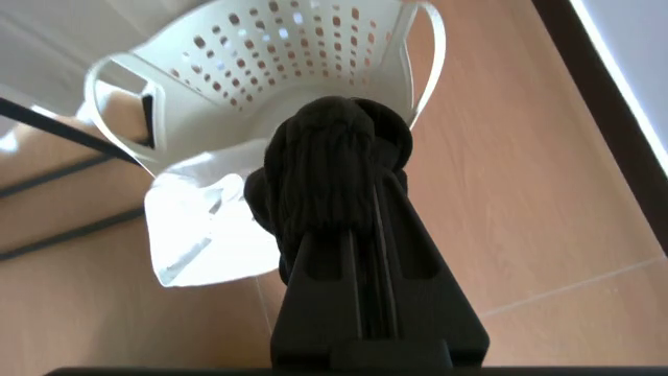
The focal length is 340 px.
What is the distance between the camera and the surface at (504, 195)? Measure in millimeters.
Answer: 749 millimeters or so.
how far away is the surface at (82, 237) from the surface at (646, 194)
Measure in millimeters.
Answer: Approximately 1283 millimeters.
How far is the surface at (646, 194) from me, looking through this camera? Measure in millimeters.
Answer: The camera is 700 millimeters from the surface at (646, 194).
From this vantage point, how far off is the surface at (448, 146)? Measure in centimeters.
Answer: The surface at (448, 146) sits about 78.8 centimeters away.
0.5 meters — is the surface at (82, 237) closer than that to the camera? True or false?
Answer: False
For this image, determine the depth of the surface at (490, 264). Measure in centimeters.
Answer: I'd estimate 71.8 centimeters.
